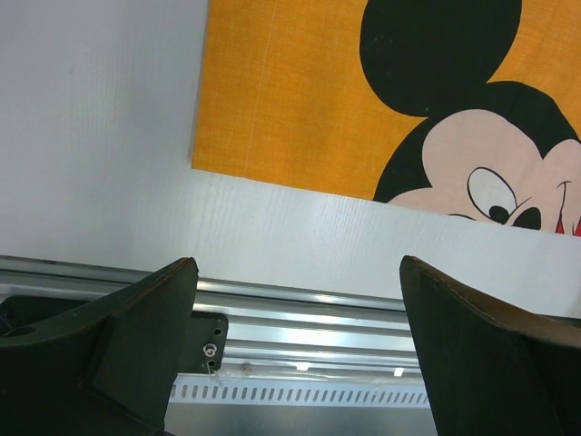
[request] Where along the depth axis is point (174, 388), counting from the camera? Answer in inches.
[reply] Roughly 14.8 inches.
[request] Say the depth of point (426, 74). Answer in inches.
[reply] Roughly 12.1 inches.
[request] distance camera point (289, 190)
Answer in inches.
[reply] Its depth is about 12.7 inches.
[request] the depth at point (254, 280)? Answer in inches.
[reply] Maybe 13.9 inches.
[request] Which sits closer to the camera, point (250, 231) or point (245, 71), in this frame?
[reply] That's point (245, 71).
